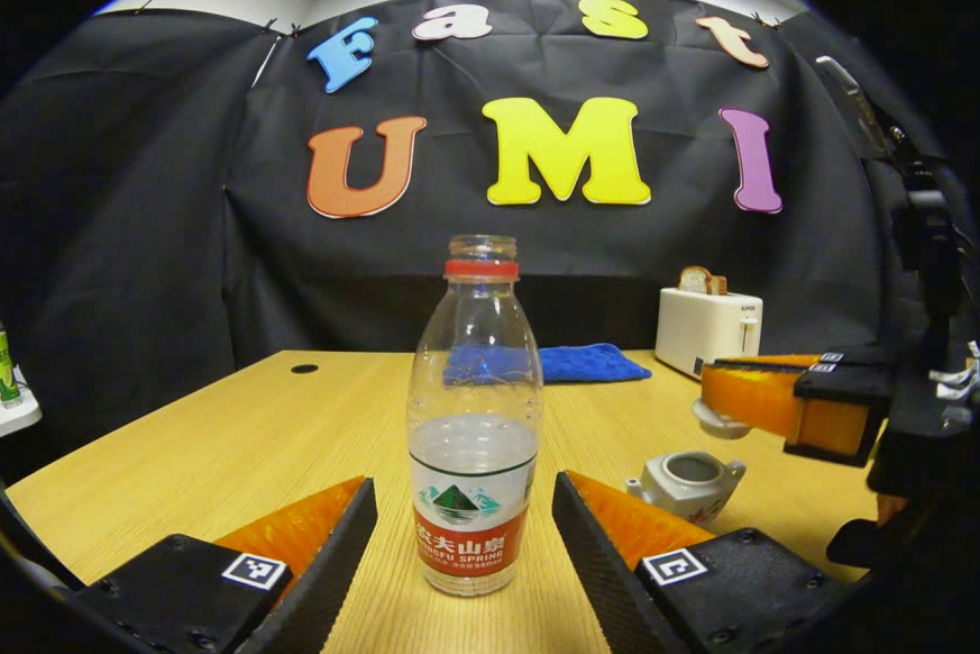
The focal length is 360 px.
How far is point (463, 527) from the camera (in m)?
0.139
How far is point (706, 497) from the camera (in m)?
0.156
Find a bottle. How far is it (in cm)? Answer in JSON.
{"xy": [474, 393], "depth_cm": 13.2}
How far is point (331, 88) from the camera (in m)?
0.663
